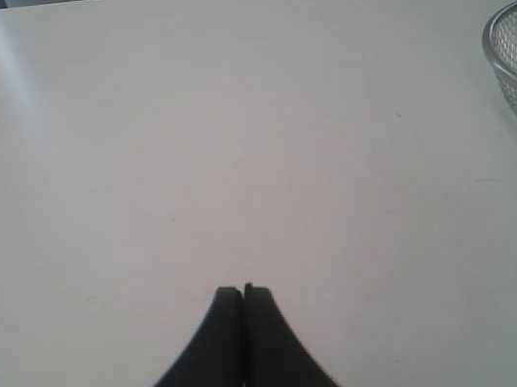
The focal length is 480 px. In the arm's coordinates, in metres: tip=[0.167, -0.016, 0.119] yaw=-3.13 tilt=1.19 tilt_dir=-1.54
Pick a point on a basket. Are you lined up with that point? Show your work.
Basket: pixel (500, 66)
Spot straight below the gripper: below the picture
Offset right in the picture ≈ 0.172 m
Offset up in the picture ≈ 0.229 m
Picture right, in the arm's axes = (cos(yaw), sin(yaw)) = (cos(-3.13), sin(-3.13)) = (-1.000, -0.012)
Picture up, in the arm's axes = (-sin(yaw), cos(yaw)) = (0.012, -1.000)
Move = offset right · picture right + offset up · picture up = 0.172 · (-1.000, -0.012) + 0.229 · (0.012, -1.000) = (-0.169, -0.231) m
Target = tip + move = (0.167, -0.016) + (-0.169, -0.231) = (-0.002, -0.247) m
Distance to move = √((-0.169)² + (-0.231)²) = 0.286 m
Lined up (within 0.02 m)? 0.286 ≥ 0.02, so no
